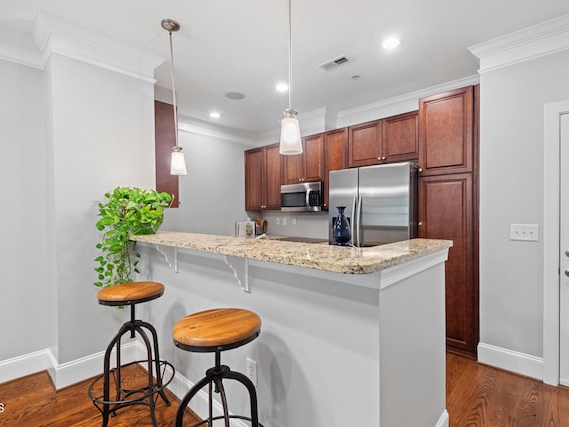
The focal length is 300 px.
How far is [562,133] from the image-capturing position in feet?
7.15

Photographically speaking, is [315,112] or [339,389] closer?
[339,389]

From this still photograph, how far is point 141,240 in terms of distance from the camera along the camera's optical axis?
216 centimetres

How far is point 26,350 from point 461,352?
3741 mm

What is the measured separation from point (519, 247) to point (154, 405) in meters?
2.92

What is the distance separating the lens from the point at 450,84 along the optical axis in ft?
10.5

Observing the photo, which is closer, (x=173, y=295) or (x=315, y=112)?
(x=173, y=295)

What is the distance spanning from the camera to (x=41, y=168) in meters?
2.60

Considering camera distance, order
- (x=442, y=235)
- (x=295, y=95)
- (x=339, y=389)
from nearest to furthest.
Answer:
(x=339, y=389)
(x=442, y=235)
(x=295, y=95)

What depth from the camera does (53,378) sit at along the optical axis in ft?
7.75

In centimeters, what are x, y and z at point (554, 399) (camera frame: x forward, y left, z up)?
(205, -188, -129)

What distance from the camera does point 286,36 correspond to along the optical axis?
7.80 ft

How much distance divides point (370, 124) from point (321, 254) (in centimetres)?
278

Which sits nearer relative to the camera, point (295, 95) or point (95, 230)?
point (95, 230)

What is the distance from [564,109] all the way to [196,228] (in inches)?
164

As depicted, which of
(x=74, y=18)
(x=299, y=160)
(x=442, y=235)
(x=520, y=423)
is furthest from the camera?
(x=299, y=160)

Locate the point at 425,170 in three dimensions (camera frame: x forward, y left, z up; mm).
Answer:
(2909, -1378, 419)

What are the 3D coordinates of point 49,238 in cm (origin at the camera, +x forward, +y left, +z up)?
(250, 191, -20)

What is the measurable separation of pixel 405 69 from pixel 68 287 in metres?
3.51

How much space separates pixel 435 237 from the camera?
2.86 meters

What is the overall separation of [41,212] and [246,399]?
2.32 meters

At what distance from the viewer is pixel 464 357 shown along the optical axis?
2676 mm

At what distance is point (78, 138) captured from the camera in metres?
2.41
